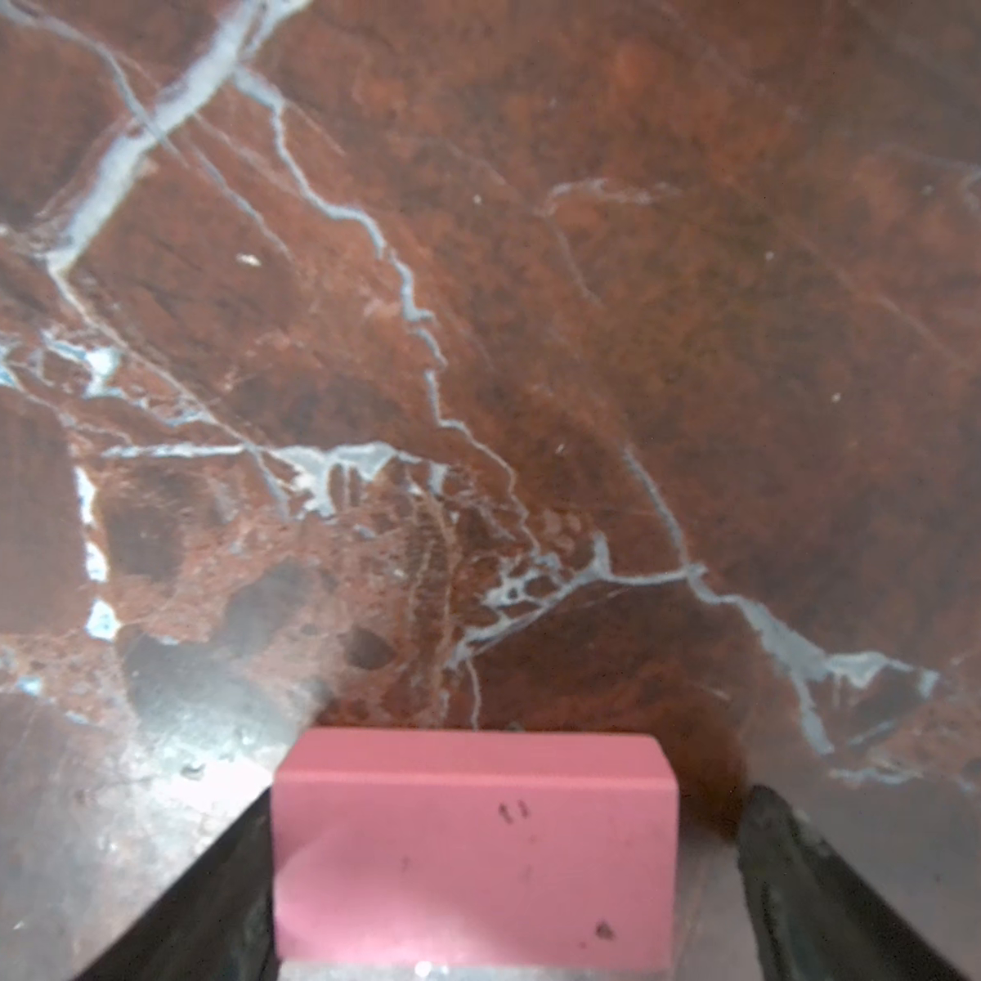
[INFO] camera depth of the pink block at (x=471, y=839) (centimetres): 8.2
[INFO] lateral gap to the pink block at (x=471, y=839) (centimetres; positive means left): 0.5
